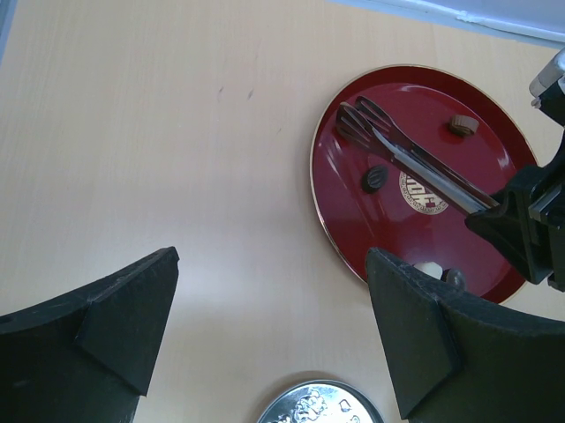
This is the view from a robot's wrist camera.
Prompt: Suppose a sheet of paper hides the photo's left half. Would most of the red plate at (420, 97) be hidden?
Response: no

Prompt: One statement says the red plate at (420, 97) is right of the image centre; another says it is left. Which should be rejected, the first or the second?
Response: the second

